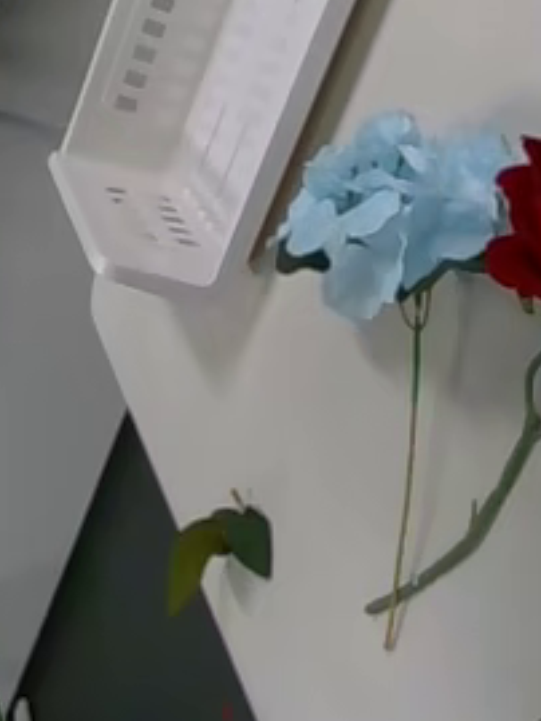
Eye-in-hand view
[INFO] the surface at [269, 448] camera distance: 757 mm
[INFO] straight-line distance the surface at [89, 146] to the surface at [167, 483]: 324 mm
[INFO] nearest to cam (the surface at [167, 483]|the surface at [365, 446]): the surface at [365, 446]
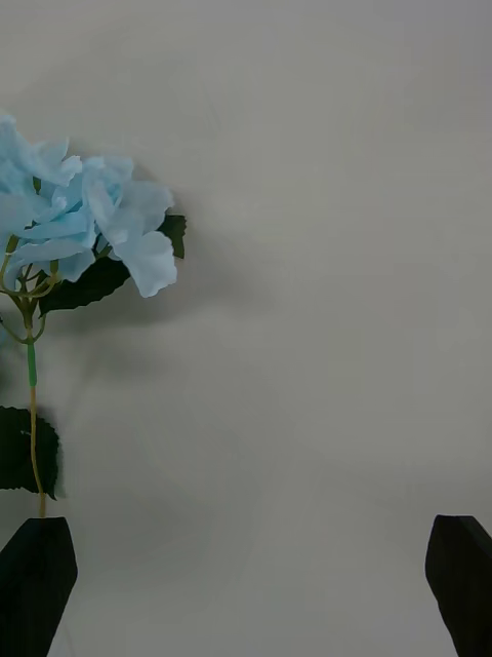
[INFO] the surface at [87, 230] camera distance: 174 mm
[INFO] straight-line distance the surface at [87, 230] to the surface at [237, 53]: 132 mm
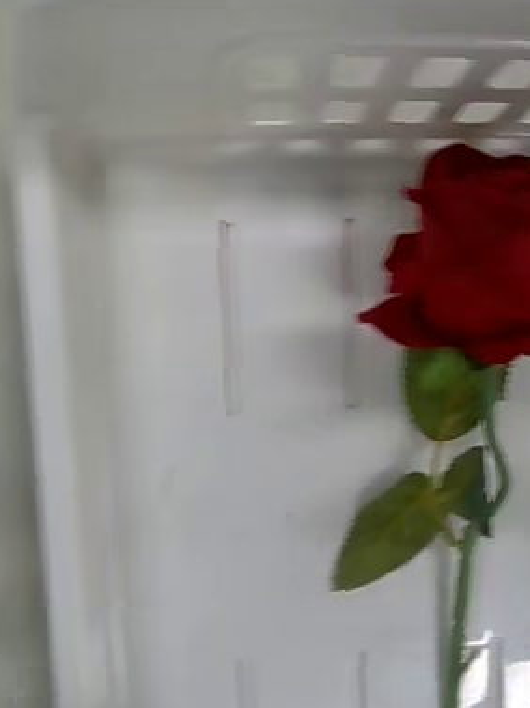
[INFO] the surface at [58, 83] camera distance: 225 mm
[INFO] straight-line distance the surface at [47, 509] to the surface at [374, 81]: 180 mm
